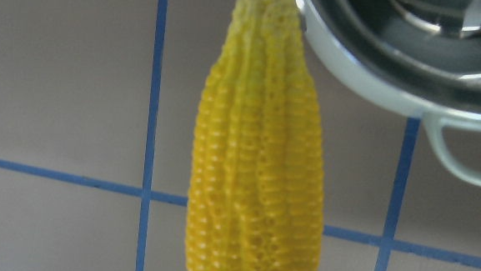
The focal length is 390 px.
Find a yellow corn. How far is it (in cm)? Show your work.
Location: (253, 218)
Edge pixels: (192, 169), (322, 169)
Size in the image = 322 - 192 = 130 px
Actual size ≈ 4.1 cm
Distance from the camera = focal length · actual size / size in the image = 390 · 4.1 / 130 = 12.3 cm
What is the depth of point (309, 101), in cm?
11.8
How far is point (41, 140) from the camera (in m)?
0.427
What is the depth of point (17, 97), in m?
0.426
